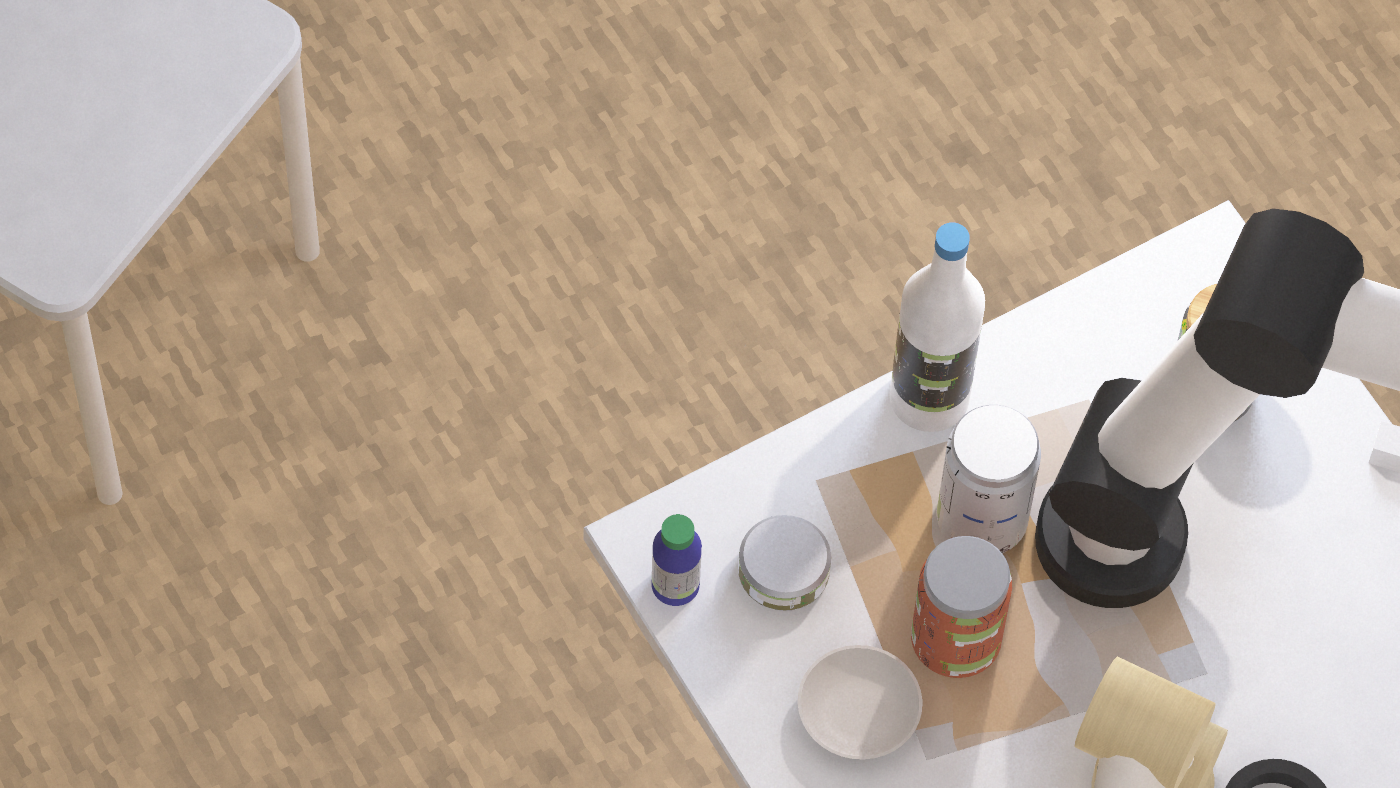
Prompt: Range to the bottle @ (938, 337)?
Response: Approximately 13.5 ft

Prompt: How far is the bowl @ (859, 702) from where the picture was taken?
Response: Approximately 13.5 ft

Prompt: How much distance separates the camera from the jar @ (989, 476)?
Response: Approximately 13.4 ft

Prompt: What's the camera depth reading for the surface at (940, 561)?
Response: Approximately 13.3 ft

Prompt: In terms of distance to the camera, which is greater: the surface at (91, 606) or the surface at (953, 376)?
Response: The surface at (91, 606)

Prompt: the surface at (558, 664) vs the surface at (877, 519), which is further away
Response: The surface at (558, 664)

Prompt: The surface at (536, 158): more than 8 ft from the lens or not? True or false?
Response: True

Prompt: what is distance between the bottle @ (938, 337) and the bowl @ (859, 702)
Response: Approximately 1.1 ft

